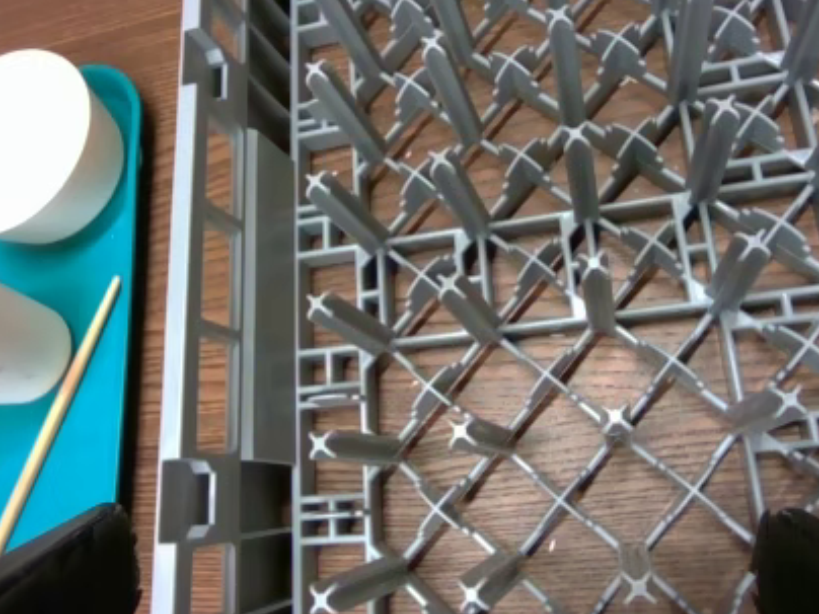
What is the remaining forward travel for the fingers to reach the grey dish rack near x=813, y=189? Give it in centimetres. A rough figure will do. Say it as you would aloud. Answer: Twenty-two centimetres.
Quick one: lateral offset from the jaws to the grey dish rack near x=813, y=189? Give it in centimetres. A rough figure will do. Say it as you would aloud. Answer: Sixteen centimetres to the right.
